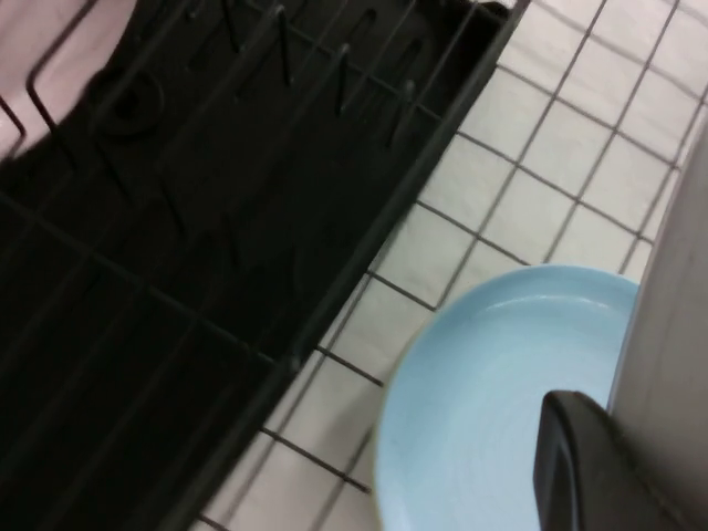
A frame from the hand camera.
Operator: Is pixel <466, 416> less than 20 centimeters out from the lens?
Robot: No
Operator: Please tell me the depth of pixel <413, 329> as seen from the camera.
Robot: Roughly 36.1 centimeters.
Operator: need distance pixel <331, 500> to pixel <40, 266>
Robot: Estimated: 18.6 centimeters.
Operator: Estimate the distance from the camera to pixel <40, 266>.
Robot: Depth: 33.7 centimeters.
Operator: Quick one: depth of pixel <29, 302>?
Robot: The camera is 33.3 centimeters from pixel <29, 302>.
Operator: Depth to pixel <331, 500>, please.
Robot: 33.6 centimeters.
Operator: Is pixel <212, 23> at less than 70 centimeters from the camera?
Robot: Yes
